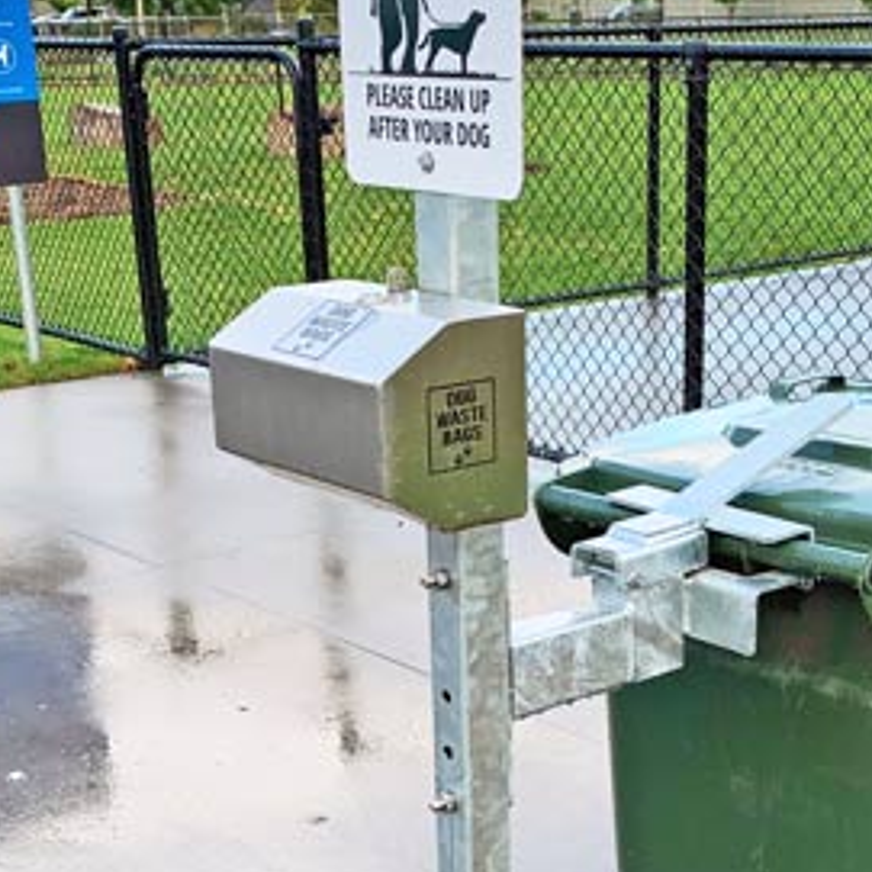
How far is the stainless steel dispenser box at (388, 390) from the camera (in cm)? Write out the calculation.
Edges: (212, 406), (527, 406)
Physical size: about 27.7 cm
Size in the image = 527 - 212 = 315 px
Focal length: about 1810 px
Depth = focal length * physical size / size in the image = 1810 * 27.7 / 315 = 159.2 cm
